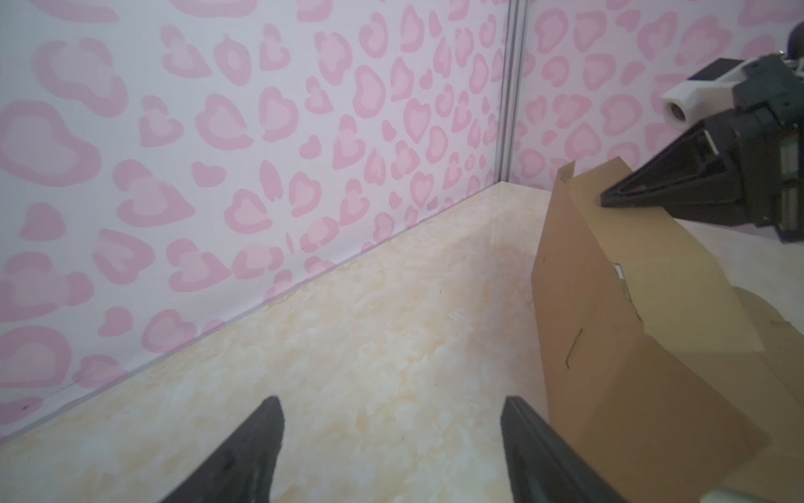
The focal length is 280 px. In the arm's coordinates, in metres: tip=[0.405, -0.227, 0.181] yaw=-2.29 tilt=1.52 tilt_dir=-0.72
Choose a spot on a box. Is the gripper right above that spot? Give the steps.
Box: at (674, 359)
Going straight down, the gripper lands: below the picture
Error right in the picture ≈ 0.131 m
Error up in the picture ≈ 0.031 m
Picture right, in the arm's axes = (cos(yaw), sin(yaw)) = (cos(-2.29), sin(-2.29)) = (-0.659, -0.752)
Picture up, in the arm's axes = (-sin(yaw), cos(yaw)) = (0.752, -0.659)
Move = error right × picture right + error up × picture up = 0.131 × (-0.659, -0.752) + 0.031 × (0.752, -0.659) = (-0.063, -0.119) m
Goal = tip + move = (0.405, -0.227) + (-0.063, -0.119) = (0.342, -0.346) m
Distance to move = √((-0.063)² + (-0.119)²) = 0.135 m
Lined up (within 0.02 m)? 0.135 ≥ 0.02, so no
